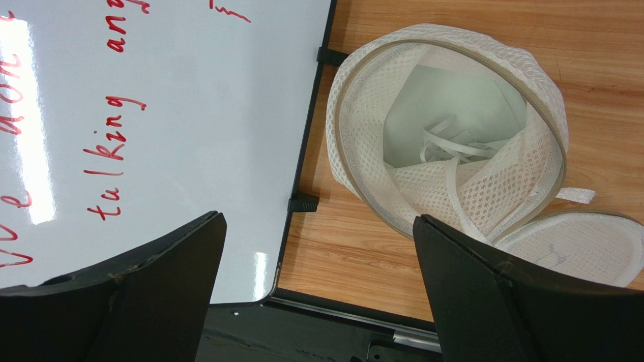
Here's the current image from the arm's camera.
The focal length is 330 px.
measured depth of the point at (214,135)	29 cm.
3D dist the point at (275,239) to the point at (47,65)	24 cm.
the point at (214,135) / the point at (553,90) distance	25 cm.
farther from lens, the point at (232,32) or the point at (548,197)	The point at (232,32).
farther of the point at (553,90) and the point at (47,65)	The point at (47,65).
